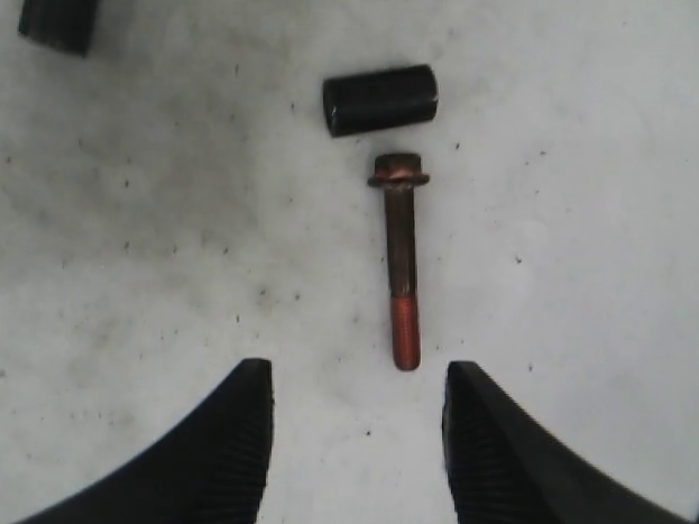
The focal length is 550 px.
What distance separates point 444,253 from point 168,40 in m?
0.112

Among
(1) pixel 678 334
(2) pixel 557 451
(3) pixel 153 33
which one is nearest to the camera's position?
(2) pixel 557 451

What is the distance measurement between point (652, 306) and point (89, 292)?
20.1cm

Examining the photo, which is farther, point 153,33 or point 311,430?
point 311,430

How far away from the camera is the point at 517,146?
0.629 feet

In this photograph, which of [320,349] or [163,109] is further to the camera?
[320,349]

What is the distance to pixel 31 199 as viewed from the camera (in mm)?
168

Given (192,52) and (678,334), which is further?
(678,334)

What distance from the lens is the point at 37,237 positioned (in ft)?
0.560

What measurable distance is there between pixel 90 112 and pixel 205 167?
1.44 inches

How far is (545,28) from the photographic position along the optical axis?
0.608ft

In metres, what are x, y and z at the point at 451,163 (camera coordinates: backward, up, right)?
(-0.189, 0.034, 0.035)

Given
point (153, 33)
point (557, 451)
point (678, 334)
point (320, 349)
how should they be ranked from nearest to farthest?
point (557, 451)
point (153, 33)
point (320, 349)
point (678, 334)

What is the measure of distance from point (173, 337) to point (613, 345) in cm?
16.1

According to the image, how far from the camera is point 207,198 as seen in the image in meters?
0.177

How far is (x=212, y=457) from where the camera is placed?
79 mm

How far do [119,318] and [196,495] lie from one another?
4.88 inches

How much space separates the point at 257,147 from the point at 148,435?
0.103 metres

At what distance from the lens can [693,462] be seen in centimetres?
23.1

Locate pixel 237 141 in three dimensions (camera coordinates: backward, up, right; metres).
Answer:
(-0.175, 0.038, -0.036)

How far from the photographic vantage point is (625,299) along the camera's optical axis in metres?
0.211

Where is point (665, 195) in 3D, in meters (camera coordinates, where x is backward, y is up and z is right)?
(-0.206, 0.025, 0.117)

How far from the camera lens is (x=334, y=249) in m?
0.188
